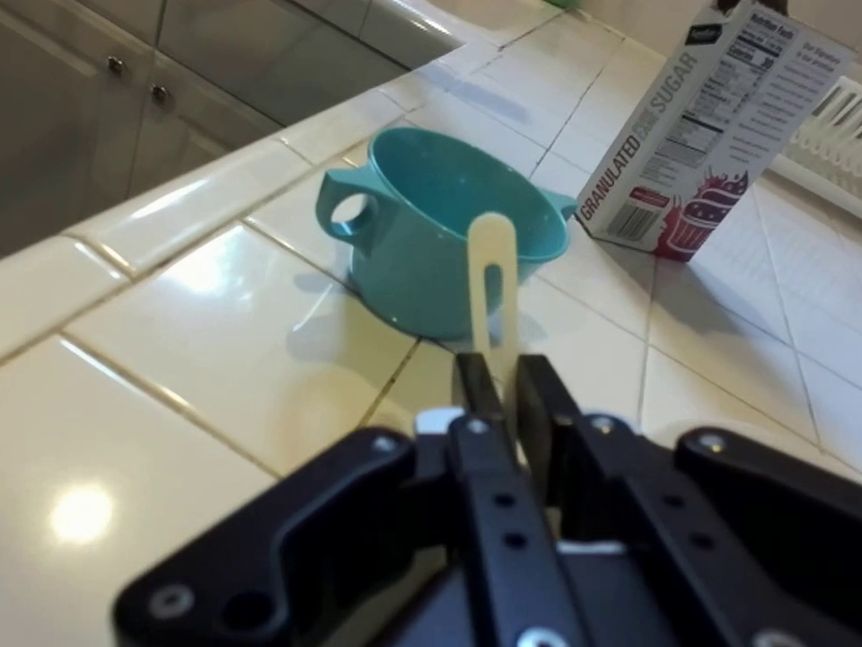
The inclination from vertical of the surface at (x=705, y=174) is 4 deg.
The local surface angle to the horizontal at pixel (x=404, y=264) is 76 deg.
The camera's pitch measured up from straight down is 56 deg.
